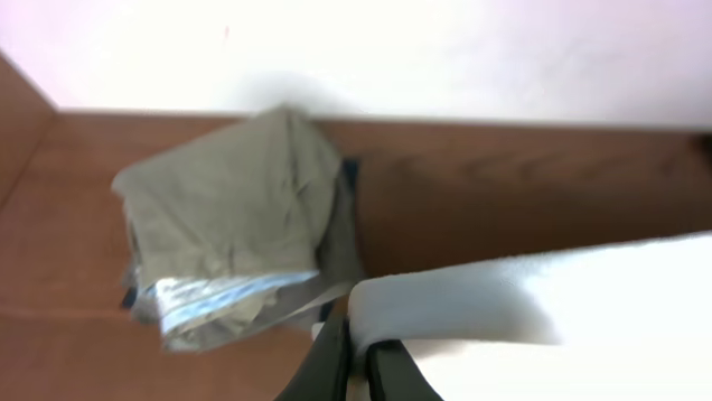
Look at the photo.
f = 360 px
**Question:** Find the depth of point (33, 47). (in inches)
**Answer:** approximately 21 inches

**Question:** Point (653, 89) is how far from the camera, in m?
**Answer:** approximately 0.57 metres

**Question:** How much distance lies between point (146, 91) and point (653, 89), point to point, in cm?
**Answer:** approximately 83 centimetres

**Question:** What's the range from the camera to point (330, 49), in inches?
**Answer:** approximately 21 inches

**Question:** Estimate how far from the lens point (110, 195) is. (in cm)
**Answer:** approximately 57 centimetres

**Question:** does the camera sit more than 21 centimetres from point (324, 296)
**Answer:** yes

